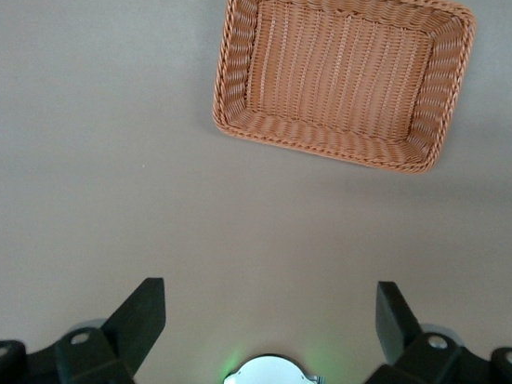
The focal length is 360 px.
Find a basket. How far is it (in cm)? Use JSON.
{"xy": [341, 68], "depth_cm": 57.0}
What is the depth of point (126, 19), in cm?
56.0
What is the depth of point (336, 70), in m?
0.571
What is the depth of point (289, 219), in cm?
63.5
